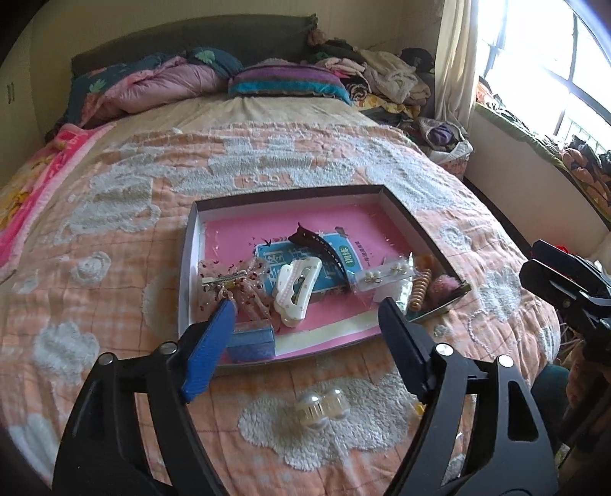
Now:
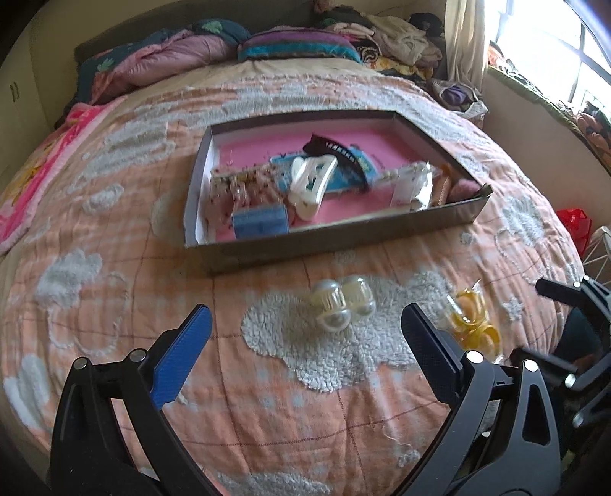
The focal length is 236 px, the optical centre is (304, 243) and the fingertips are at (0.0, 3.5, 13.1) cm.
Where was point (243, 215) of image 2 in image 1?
[233, 335]
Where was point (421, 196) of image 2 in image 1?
[399, 302]
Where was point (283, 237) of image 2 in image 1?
[271, 362]
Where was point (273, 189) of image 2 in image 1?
[260, 298]
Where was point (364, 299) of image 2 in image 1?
[340, 407]
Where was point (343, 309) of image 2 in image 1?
[323, 417]
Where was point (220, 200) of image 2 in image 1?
[209, 308]
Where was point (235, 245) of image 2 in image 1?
[229, 367]
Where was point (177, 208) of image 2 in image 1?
[166, 299]
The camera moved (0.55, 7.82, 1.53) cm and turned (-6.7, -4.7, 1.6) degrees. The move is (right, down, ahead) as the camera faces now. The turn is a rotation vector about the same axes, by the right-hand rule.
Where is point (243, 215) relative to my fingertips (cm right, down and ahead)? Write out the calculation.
Same point in image 1: (233, 335)
Lens distortion: too large to triangulate
Depth ≈ 17.8 cm
Right of the camera ≈ -4.8 cm
Down from the camera ≈ -2.1 cm
Offset = (right, down, depth) − fingertips = (-4.8, -2.1, 17.8) − (0.0, 3.5, 13.1) = (-4.8, -5.6, 4.7) cm
If I closed now, would that point be between the fingertips? no
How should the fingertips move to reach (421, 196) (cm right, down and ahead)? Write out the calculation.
Same point in image 1: (399, 302)
Lens distortion: too large to triangulate
Depth ≈ 21.7 cm
Right of the camera ≈ 11.9 cm
Down from the camera ≈ -4.8 cm
Offset = (right, down, depth) − fingertips = (11.9, -4.8, 21.7) − (0.0, 3.5, 13.1) = (11.9, -8.3, 8.6) cm
If I closed now, would that point be between the fingertips? no
